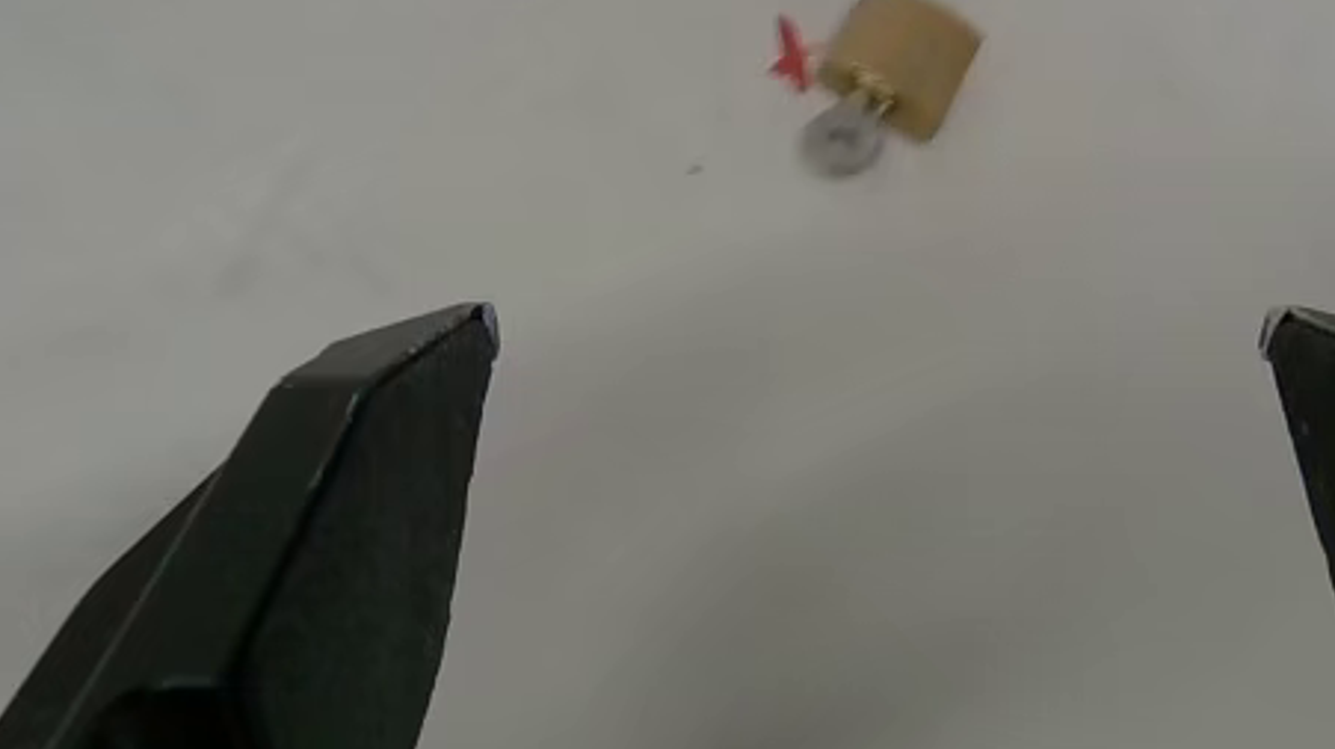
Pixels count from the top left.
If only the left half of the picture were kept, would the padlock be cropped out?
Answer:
Yes.
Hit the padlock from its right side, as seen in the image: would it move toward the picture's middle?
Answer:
Yes.
